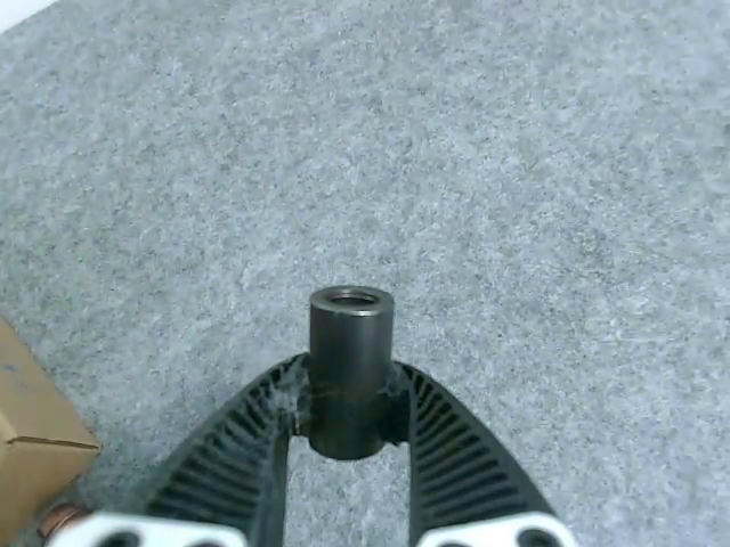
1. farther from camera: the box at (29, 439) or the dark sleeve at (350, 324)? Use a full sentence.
Of the box at (29, 439) and the dark sleeve at (350, 324), the one with the larger depth is the box.
